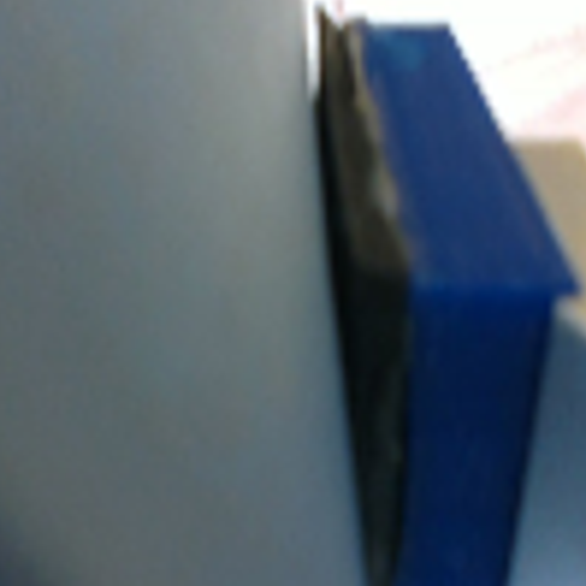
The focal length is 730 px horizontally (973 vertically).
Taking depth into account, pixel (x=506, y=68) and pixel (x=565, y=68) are 0.017 m apart.
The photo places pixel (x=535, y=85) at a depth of 0.215 m.
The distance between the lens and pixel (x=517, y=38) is 0.209 m.
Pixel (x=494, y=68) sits 0.213 m from the camera.
